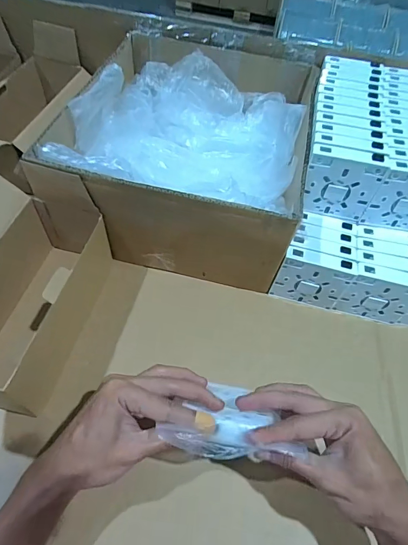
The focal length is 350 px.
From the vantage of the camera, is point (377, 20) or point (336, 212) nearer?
point (336, 212)

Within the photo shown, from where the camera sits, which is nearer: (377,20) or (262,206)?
(262,206)

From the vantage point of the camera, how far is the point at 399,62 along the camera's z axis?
204.6 cm

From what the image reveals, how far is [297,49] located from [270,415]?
51.0cm

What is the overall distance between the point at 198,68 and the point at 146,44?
0.096m

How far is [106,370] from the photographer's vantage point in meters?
0.412

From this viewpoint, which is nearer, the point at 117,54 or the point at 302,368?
the point at 302,368

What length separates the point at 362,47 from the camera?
2.046 meters

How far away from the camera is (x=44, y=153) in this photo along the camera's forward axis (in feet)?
1.249

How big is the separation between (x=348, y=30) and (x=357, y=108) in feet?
7.032

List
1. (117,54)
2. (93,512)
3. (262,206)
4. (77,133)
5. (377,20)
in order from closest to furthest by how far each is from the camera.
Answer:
(93,512) < (262,206) < (77,133) < (117,54) < (377,20)

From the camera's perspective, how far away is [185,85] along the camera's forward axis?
1.784 feet

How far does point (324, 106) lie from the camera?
17.80 inches

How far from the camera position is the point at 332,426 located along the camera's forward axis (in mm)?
288

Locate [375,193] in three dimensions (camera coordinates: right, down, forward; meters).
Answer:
(0.205, -0.094, 0.424)

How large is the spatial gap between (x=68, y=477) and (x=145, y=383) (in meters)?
0.090

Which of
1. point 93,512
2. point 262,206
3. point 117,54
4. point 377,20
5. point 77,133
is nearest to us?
point 93,512

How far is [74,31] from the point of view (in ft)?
1.864

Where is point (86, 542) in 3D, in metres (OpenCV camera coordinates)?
(-0.104, 0.240, 0.312)

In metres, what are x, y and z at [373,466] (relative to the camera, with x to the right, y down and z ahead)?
(0.130, 0.148, 0.270)

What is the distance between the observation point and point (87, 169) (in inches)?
14.86

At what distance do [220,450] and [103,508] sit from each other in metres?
0.132

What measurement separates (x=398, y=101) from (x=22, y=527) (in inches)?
24.03
